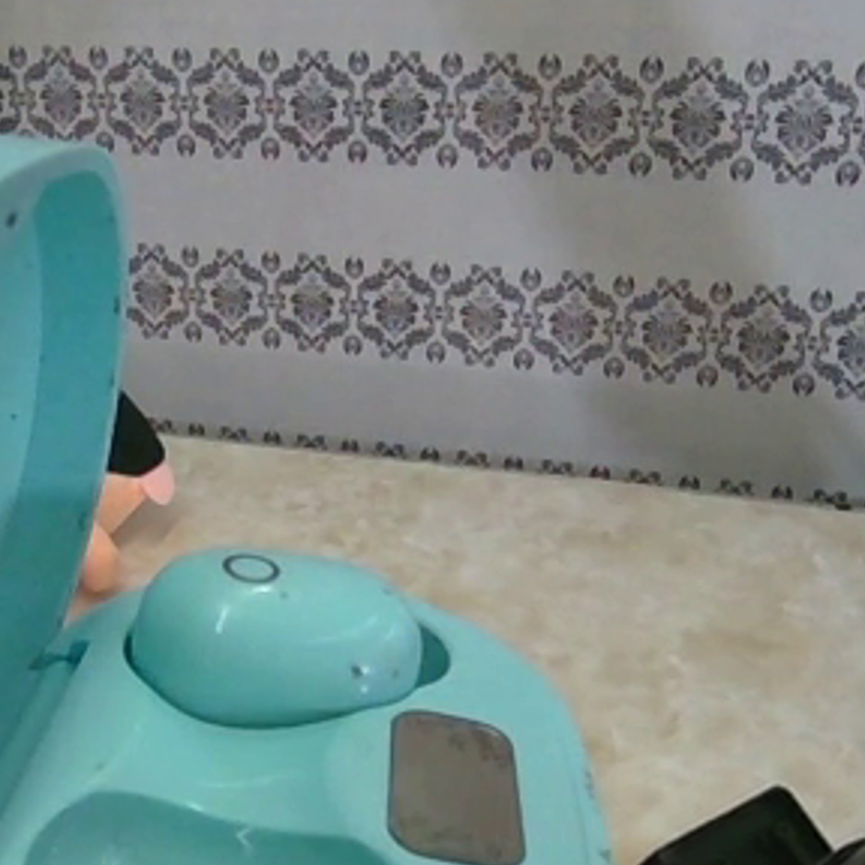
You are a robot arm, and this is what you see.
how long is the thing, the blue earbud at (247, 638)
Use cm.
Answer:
2.1 cm.
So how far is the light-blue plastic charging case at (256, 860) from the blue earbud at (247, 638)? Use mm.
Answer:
16 mm.
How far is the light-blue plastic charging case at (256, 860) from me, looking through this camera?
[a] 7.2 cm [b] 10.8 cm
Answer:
a
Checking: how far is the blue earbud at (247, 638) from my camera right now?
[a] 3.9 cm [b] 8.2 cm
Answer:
b
